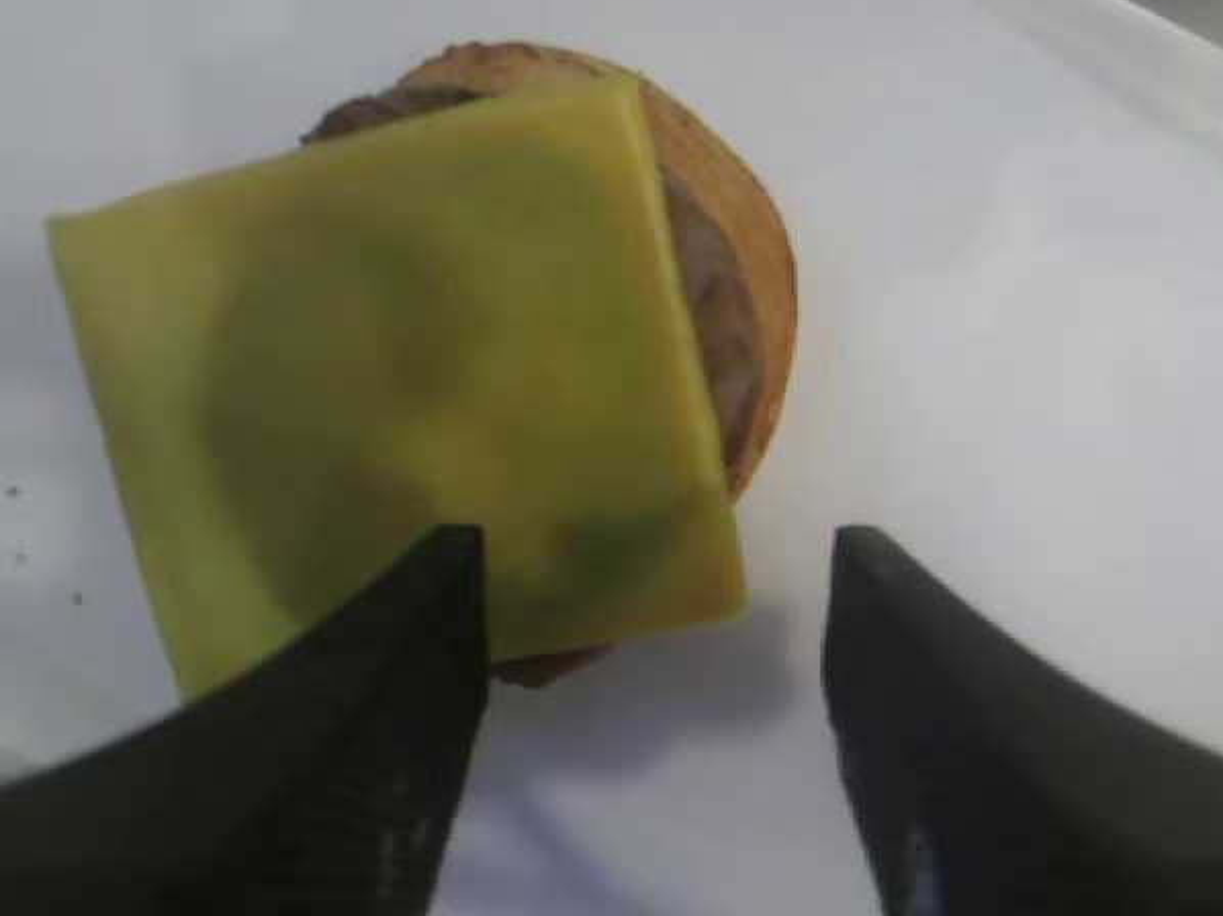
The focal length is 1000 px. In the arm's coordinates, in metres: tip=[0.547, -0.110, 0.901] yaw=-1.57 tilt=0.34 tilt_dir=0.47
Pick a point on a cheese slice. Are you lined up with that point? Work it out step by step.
Cheese slice: pixel (360, 342)
Going straight down, the gripper lands at: (682, 551)
Error right in the image: about -0.048 m
Error up in the image: about 0.030 m
Image right, in the arm's axes = (cos(yaw), sin(yaw)) = (cos(-1.57), sin(-1.57)) = (0.001, -1.000)
Image up, in the arm's axes = (-sin(yaw), cos(yaw)) = (1.000, 0.001)
Move = error right * image right + error up * image up = -0.048 * (0.001, -1.000) + 0.030 * (1.000, 0.001) = (0.030, 0.048) m
Goal = tip + move = (0.547, -0.110) + (0.030, 0.048) = (0.577, -0.062) m
Length of the move = sqrt(0.030^2 + 0.048^2) = 0.057 m
Lined up (within 0.02 m)? 0.057 >= 0.02, so no
